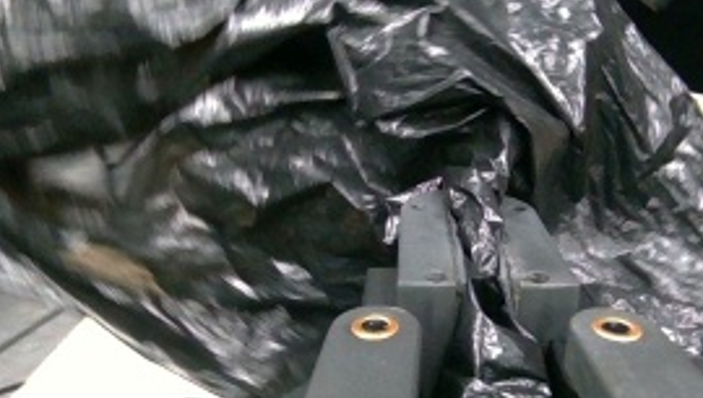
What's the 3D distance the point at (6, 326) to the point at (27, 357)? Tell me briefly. Roughly 0.13 meters.
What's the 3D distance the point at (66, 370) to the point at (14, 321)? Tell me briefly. Roughly 1.08 meters.
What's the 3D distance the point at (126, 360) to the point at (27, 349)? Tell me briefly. Roughly 1.03 meters.
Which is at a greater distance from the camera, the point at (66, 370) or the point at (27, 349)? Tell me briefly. That's the point at (27, 349).
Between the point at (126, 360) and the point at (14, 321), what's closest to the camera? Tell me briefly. Looks like the point at (126, 360).
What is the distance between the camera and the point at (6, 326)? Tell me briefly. Depth: 1.44 meters.
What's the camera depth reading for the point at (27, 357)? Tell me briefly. 1.36 meters, roughly.
